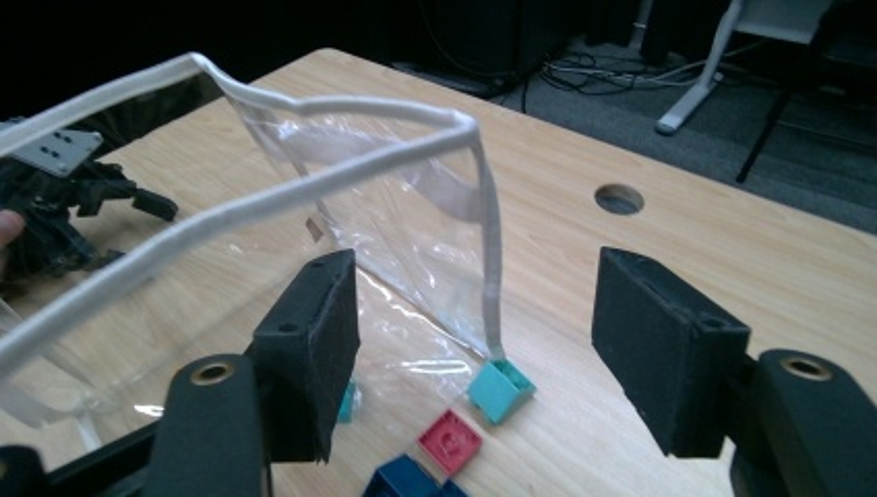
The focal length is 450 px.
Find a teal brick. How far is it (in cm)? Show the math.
Position in the image: (501, 392)
Endpoints: (478, 371), (513, 406)
Span in the image = √((513 - 478)² + (406 - 371)²) = 49 px
True span ≈ 3.2 cm
Depth = focal length · true span / span in the image = 450 · 3.2 / 49 = 29.4 cm
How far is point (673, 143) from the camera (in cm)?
155.3
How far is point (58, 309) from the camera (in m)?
0.134
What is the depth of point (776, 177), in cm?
144.1
